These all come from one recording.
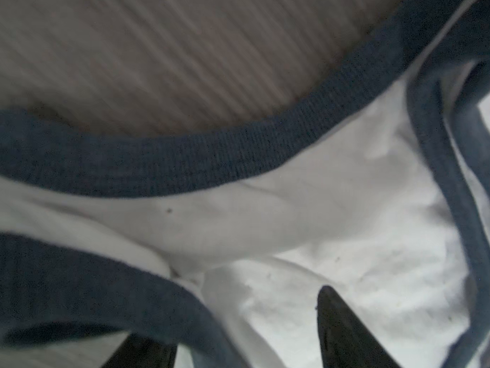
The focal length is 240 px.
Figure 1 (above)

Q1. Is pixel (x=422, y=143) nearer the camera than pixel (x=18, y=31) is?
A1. no

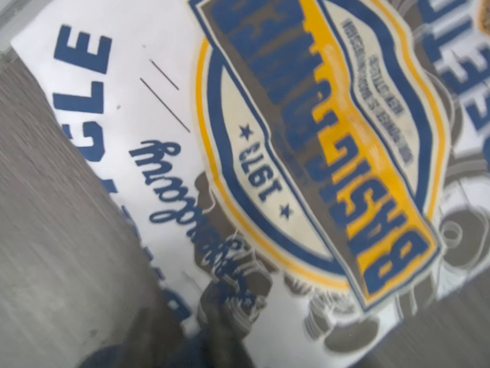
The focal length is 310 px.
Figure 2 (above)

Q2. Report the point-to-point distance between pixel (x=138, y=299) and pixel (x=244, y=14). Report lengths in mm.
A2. 160 mm

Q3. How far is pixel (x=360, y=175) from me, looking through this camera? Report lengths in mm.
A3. 181 mm

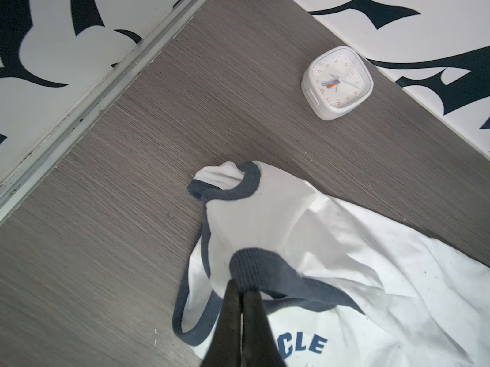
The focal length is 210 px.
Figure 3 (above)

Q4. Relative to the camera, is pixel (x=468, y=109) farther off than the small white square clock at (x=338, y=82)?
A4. yes

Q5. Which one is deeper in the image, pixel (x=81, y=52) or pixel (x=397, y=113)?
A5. pixel (x=397, y=113)

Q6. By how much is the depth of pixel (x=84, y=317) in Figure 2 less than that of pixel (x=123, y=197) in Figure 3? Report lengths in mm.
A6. 85 mm

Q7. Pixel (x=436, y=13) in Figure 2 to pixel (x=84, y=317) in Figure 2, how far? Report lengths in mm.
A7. 248 mm

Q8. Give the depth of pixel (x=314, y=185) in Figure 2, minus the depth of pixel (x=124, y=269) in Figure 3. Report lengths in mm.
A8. -76 mm

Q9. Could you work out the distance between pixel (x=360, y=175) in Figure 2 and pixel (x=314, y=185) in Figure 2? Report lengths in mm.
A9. 25 mm

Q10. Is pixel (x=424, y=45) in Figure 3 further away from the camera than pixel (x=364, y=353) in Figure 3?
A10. yes

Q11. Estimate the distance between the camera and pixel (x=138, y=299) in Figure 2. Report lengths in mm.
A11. 187 mm

